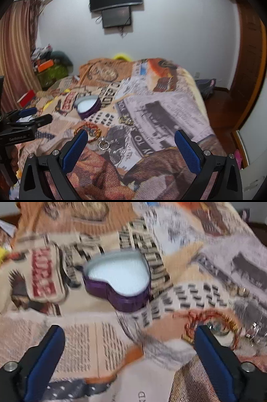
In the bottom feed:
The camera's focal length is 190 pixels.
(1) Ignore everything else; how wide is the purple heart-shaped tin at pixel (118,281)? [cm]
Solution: 9.6 cm.
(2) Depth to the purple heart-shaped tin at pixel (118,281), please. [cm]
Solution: 26.8 cm.
